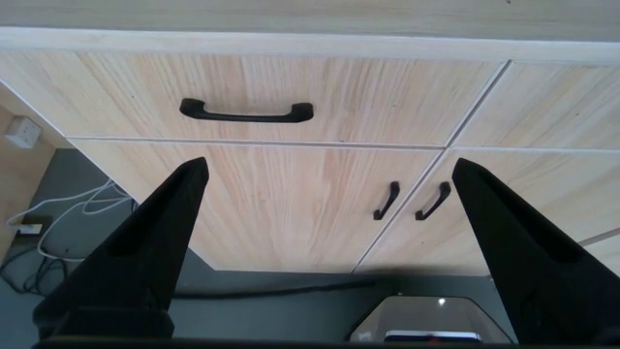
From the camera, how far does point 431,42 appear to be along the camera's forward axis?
24.8 centimetres

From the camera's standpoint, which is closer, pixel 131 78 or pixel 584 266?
pixel 584 266

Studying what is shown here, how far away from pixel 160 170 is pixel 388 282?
81.1 cm

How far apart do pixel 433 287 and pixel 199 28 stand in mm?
1015

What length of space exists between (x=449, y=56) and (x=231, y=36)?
0.171m

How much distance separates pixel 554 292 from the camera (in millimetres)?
78

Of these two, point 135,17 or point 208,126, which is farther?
point 208,126

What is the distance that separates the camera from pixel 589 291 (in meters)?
0.074

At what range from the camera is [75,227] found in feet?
3.453

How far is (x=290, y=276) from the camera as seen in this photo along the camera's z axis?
101.5 cm

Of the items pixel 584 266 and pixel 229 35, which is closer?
pixel 584 266

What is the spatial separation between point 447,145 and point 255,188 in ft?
0.864

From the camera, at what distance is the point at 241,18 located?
0.820ft

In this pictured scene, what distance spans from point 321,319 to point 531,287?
96.1 cm

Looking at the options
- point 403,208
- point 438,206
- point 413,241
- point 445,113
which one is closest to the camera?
point 445,113

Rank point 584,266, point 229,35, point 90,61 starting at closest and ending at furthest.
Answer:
1. point 584,266
2. point 229,35
3. point 90,61

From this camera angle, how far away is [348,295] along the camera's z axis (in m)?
1.000

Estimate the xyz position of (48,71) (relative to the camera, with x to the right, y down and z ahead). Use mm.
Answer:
(-226, -94, 281)

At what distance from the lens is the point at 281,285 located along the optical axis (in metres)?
1.004

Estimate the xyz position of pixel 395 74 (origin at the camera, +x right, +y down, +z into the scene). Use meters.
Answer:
(0.072, -0.090, 0.278)

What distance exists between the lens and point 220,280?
100.4 cm

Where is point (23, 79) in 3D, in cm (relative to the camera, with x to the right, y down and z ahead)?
(-25.5, -8.9, 29.0)

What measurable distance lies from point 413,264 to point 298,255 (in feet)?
1.050
